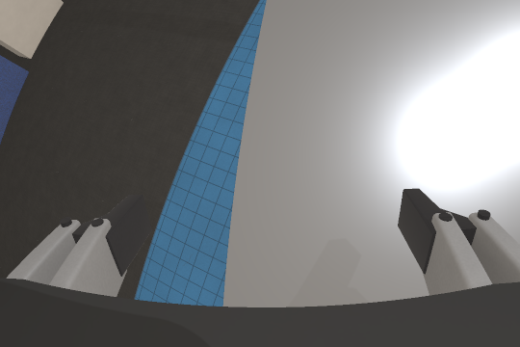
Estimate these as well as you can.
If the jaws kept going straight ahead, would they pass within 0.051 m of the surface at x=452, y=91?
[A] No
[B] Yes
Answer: A
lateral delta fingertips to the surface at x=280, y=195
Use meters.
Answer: Right: 0.003 m
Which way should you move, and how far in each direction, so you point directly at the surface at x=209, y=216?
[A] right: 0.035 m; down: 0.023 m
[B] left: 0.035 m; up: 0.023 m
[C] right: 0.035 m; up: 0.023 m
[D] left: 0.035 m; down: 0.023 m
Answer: D
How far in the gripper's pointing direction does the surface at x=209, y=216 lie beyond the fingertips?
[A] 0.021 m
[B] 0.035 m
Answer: B
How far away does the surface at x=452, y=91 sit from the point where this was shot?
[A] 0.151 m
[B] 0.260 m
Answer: A
